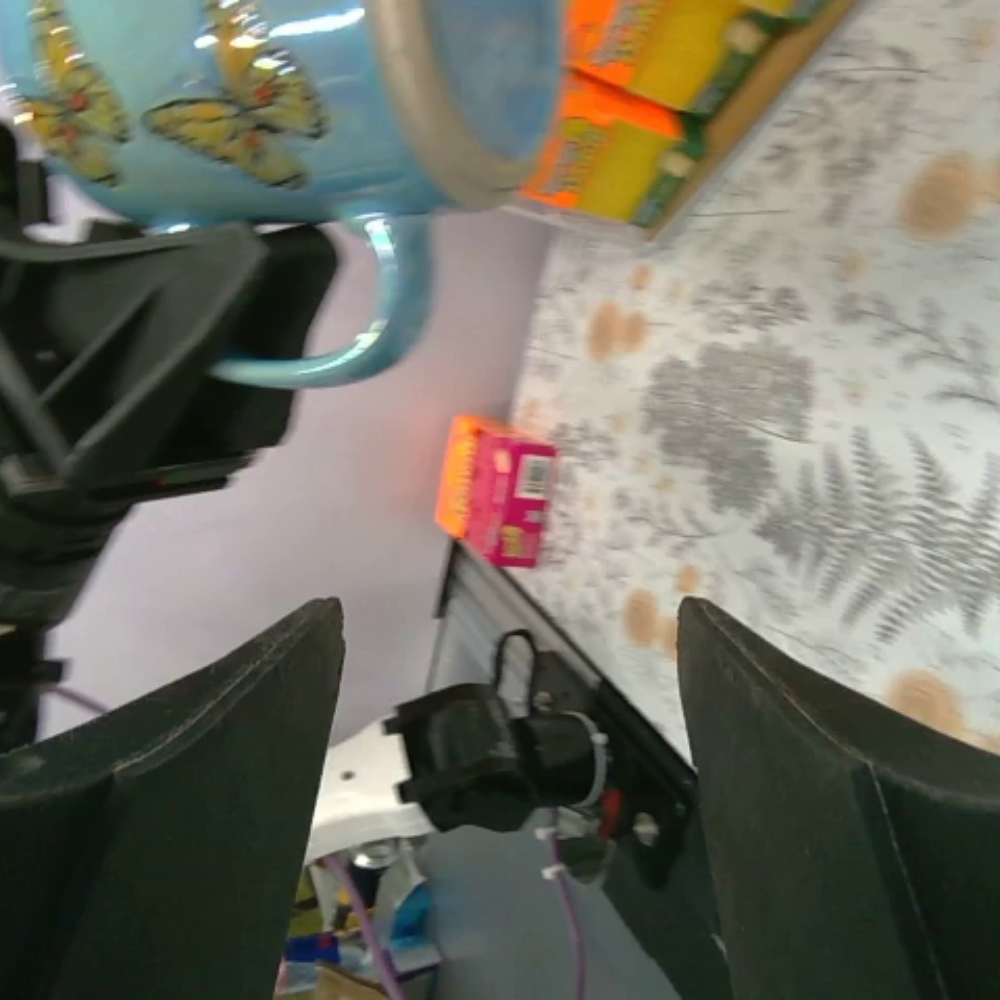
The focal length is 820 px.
### What lateral offset do the fingertips have to make up to be aligned with the blue mug (centimetres)? Answer in JSON. Positive means right.
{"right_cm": -2.7}

### Estimate how much forward motion is left before the fingertips come level with the blue mug. (Unit: centimetres) Answer in JSON.
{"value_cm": 8.1}

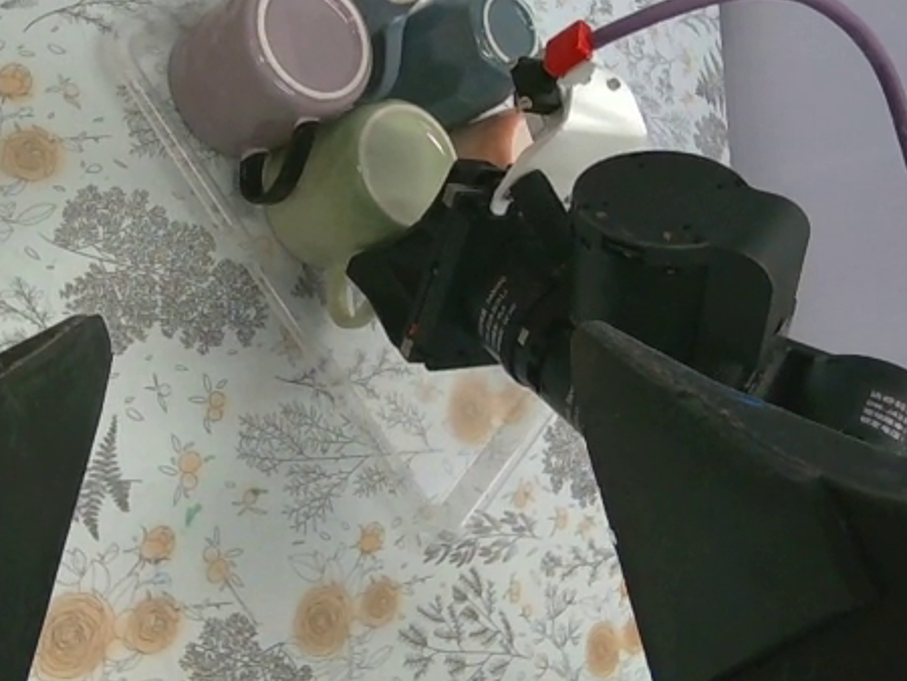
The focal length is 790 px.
### What lateral offset do the fingertips have to make up to be aligned with the mauve mug at <273, 61> (centimetres)? Answer in JSON. Count right as positive.
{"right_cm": -3.6}

### Estimate how much forward motion is left before the fingertips come level with the mauve mug at <273, 61>. (Unit: centimetres) Answer in JSON.
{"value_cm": 24.1}

